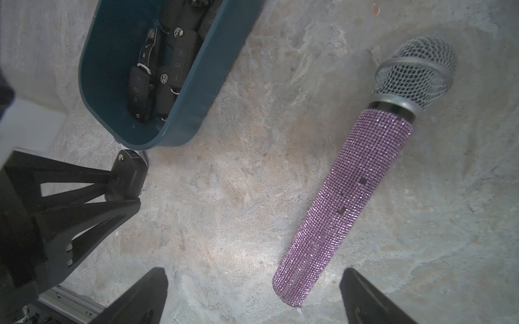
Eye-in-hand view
**Question:** Where is the purple microphone @ [356, 179] vertically relative to where my hand is pointing, in the wrist camera image in cm?
**Answer:** 1.3 cm up.

**Question:** Is the purple microphone @ [356, 179] further left than the gripper is?
**Answer:** No.

**Question:** How far laterally do the gripper fingers have to travel to be aligned with the key @ [129, 168] in cm?
**Answer:** 13.7 cm to the left.

**Question:** how far ahead along the gripper direction is the key @ [129, 168]
(Unit: cm)
**Answer:** 11.6 cm.

**Question:** Tell me the along-axis distance from the gripper's tips to the purple microphone @ [356, 179]. (Unit: cm)
**Answer:** 7.1 cm.

